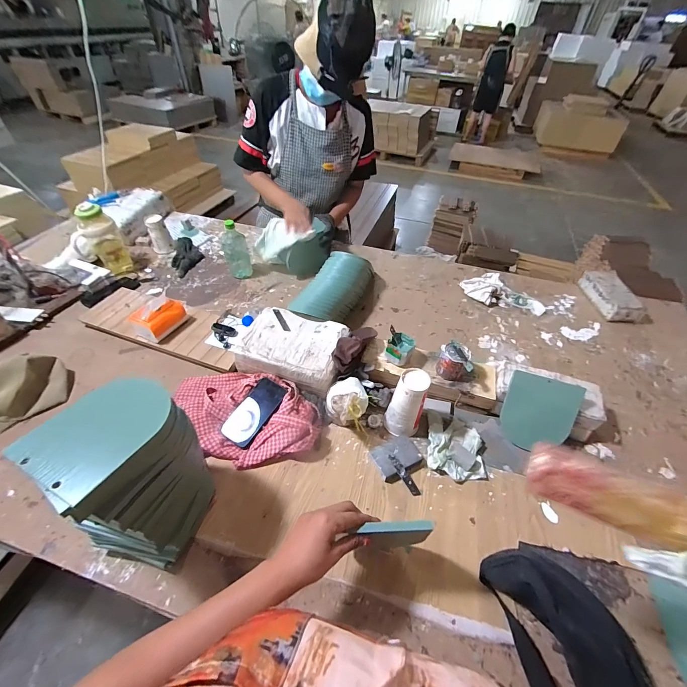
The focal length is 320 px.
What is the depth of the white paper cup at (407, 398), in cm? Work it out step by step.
Edge pixels: (416, 368), (396, 436)
Real size ≈ 16.1 cm
Apparent size = √((416 − 396)² + (436 − 368)²) = 71 px
Distance = focal length × real size ÷ apparent size = 320 × 16.1 ÷ 71 = 72.6 cm
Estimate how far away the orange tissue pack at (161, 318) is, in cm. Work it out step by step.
Edge pixels: (136, 335), (178, 301)
Real size ≈ 15.6 cm
Apparent size = √((178 − 136)² + (335 − 301)²) = 54 px
Distance = focal length × real size ÷ apparent size = 320 × 15.6 ÷ 54 = 92.4 cm
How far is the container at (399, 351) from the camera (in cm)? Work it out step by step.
Edge pixels: (406, 334), (391, 363)
Real size ≈ 8.3 cm
Apparent size = √((406 − 391)² + (363 − 334)²) = 33 px
Distance = focal length × real size ÷ apparent size = 320 × 8.3 ÷ 33 = 80.5 cm
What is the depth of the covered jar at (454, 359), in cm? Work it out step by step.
Edge pixels: (453, 341), (453, 381)
Real size ≈ 10.2 cm
Apparent size = 381 − 341 = 40 px
Distance = focal length × real size ÷ apparent size = 320 × 10.2 ÷ 40 = 81.6 cm
